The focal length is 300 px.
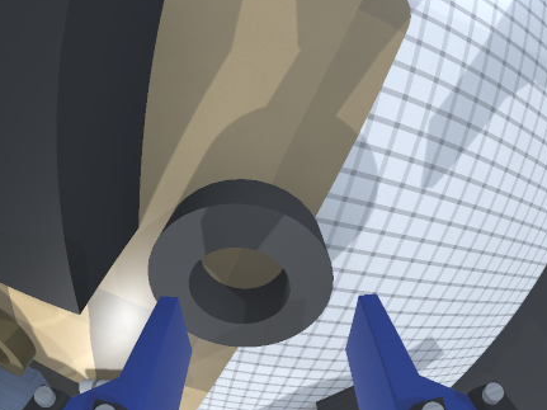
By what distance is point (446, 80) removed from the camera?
0.268ft

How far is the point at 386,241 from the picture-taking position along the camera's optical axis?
0.351ft

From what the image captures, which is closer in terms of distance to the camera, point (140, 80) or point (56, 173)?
point (56, 173)

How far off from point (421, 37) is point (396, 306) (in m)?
0.110

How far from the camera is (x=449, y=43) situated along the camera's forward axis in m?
0.076

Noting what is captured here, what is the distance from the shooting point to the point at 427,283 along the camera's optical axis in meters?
0.118

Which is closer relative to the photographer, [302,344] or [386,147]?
[386,147]

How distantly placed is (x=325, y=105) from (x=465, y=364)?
197mm

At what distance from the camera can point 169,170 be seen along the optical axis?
0.092 m

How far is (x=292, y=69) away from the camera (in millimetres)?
80

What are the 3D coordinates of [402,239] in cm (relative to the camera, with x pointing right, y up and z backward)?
(5.0, -1.3, -10.7)

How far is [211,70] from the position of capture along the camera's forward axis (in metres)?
0.079

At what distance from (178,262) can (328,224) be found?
0.052 m

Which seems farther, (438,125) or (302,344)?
(302,344)

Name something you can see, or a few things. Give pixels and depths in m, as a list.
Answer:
- block (48, 119): 0.039 m

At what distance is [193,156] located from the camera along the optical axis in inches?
3.55

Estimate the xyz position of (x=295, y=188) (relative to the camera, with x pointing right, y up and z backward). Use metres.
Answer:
(0.007, 0.005, -0.096)

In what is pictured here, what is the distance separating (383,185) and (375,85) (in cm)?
3.4
